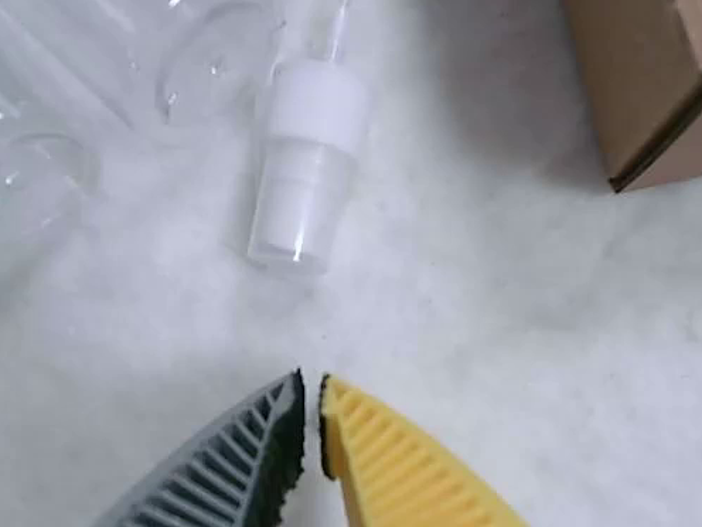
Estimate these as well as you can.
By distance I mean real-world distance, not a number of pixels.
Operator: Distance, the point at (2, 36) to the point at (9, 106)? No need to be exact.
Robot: I get 0.02 m.
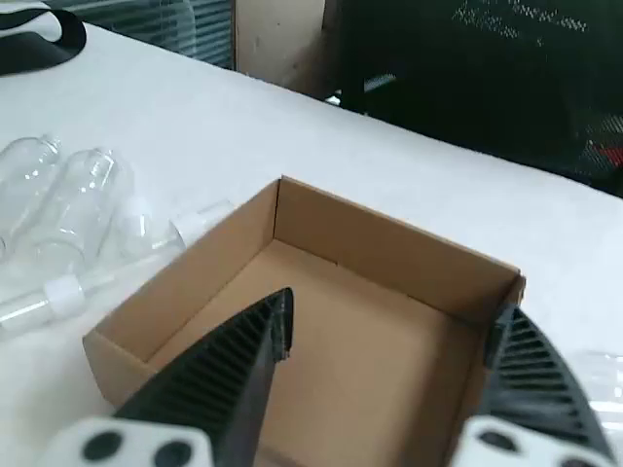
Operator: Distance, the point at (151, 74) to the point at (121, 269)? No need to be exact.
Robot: I get 0.31 m.
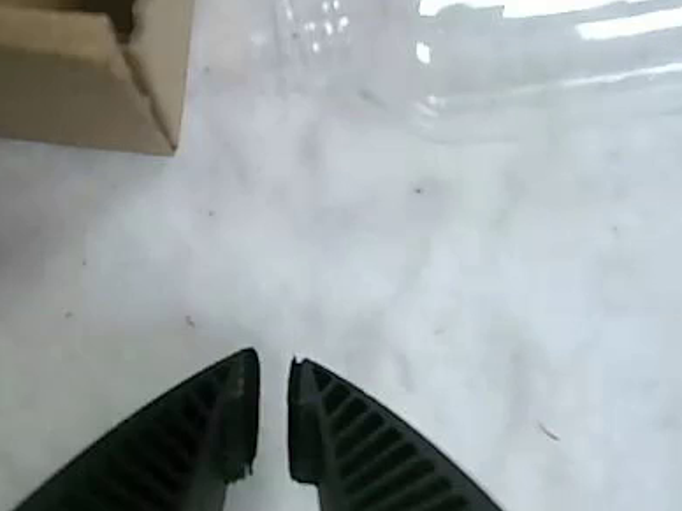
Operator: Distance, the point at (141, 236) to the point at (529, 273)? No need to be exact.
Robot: I get 0.09 m.
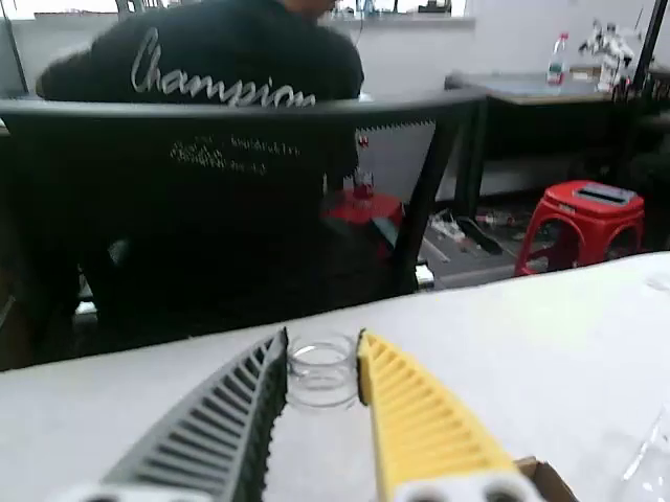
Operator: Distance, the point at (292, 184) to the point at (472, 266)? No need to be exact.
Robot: I get 1.55 m.
